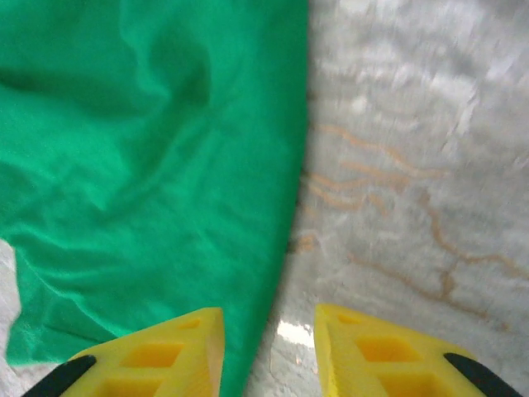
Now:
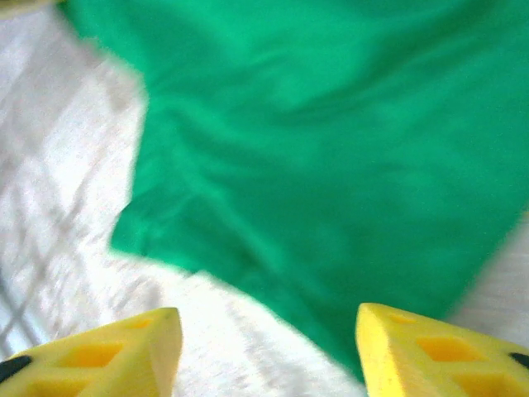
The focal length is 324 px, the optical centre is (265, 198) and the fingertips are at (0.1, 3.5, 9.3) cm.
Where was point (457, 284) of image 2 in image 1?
[246, 337]
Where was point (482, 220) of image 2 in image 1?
[253, 272]
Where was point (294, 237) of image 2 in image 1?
[139, 318]
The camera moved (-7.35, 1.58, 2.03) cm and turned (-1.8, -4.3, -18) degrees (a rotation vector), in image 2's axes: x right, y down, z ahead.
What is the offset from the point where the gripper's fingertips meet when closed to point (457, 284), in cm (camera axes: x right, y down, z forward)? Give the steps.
Same point in image 1: (246, 337)
Lens distortion: small
With the camera's turn undone = (246, 337) rotated by (1.8, 4.3, 18) degrees = (230, 316)
Parallax in x = 230 - 457 = -227 px
Pixels from centre = 230 - 265 = -35 px
Depth = (focal length * move right - pixels from centre * move ahead) / parallax = (324 * (-7.35) - (-35) * 2.03) / (-227) = (-2381.4 - (-71.05)) / (-227) = -2310.35 / (-227) = 10.2 cm
Right of the camera = (x - centre x) * depth / focal length = (457 - 265) * 10.2 / 324 = 6.0 cm
Down from the camera = (y - centre y) * depth / focal length = (284 - 198) * 10.2 / 324 = 2.7 cm
From the fingertips = (right, down, depth) - fingertips = (6.0, 2.7, 10.2) - (0.1, 3.5, 9.3) = (5.9, -0.8, 0.9) cm
Between the fingers? no
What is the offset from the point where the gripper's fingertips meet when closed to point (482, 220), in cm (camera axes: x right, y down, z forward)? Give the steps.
Same point in image 1: (253, 272)
Lens distortion: small
With the camera's turn undone = (253, 272) rotated by (1.8, 4.3, 18) degrees = (256, 258)
Parallax in x = 256 - 482 = -226 px
Pixels from centre = 256 - 265 = -9 px
Depth = (focal length * move right - pixels from centre * move ahead) / parallax = (324 * (-7.35) - (-9) * 2.03) / (-226) = (-2381.4 - (-18.27)) / (-226) = -2363.13 / (-226) = 10.5 cm
Right of the camera = (x - centre x) * depth / focal length = (482 - 265) * 10.5 / 324 = 7.0 cm
Down from the camera = (y - centre y) * depth / focal length = (220 - 198) * 10.5 / 324 = 0.7 cm
From the fingertips = (right, down, depth) - fingertips = (7.0, 0.7, 10.5) - (0.1, 3.5, 9.3) = (6.9, -2.8, 1.2) cm
Between the fingers? no
